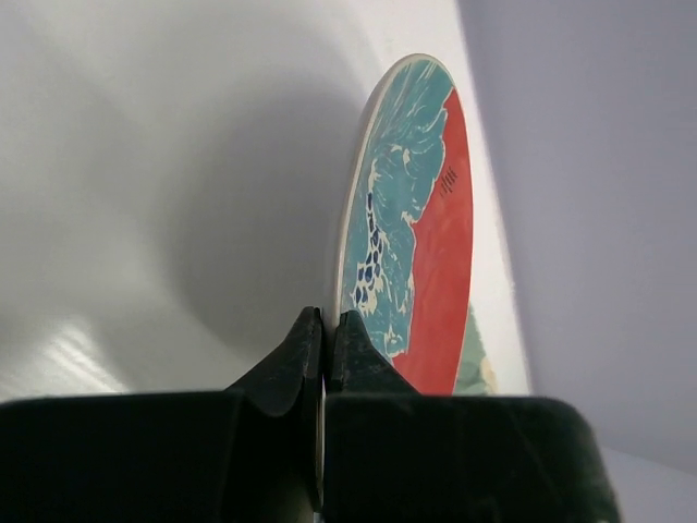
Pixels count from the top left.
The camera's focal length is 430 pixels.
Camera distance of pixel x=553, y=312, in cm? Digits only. 68.7
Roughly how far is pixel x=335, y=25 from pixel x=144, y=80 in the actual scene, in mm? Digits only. 133
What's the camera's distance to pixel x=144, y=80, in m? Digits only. 0.156
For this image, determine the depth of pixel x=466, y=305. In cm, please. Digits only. 29.5
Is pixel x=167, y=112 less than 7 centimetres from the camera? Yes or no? No
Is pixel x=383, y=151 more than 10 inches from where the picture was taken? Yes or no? No
